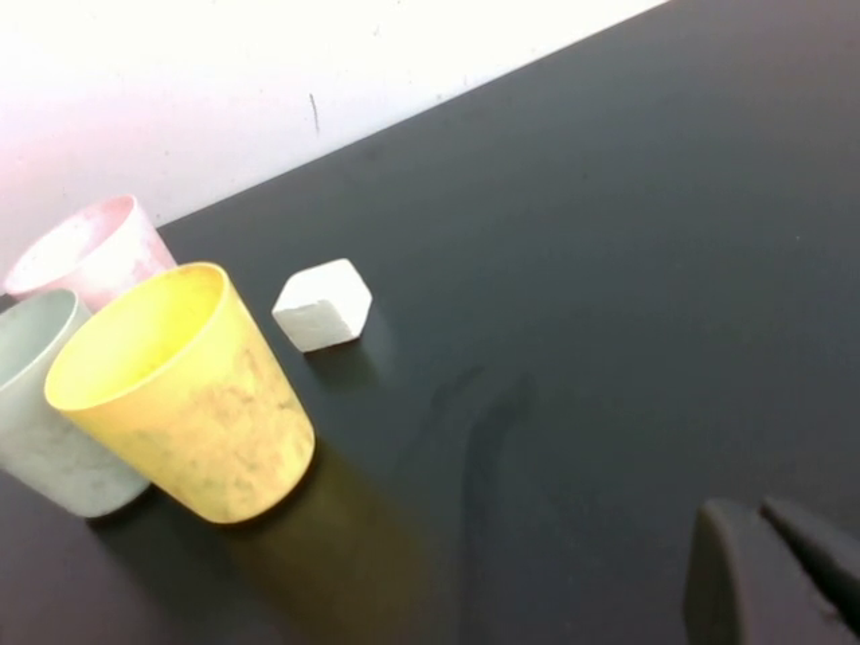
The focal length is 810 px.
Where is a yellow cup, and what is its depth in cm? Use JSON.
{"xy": [188, 395], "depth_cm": 23.5}
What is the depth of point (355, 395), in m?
0.301
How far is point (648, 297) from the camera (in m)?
0.273
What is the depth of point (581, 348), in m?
0.269
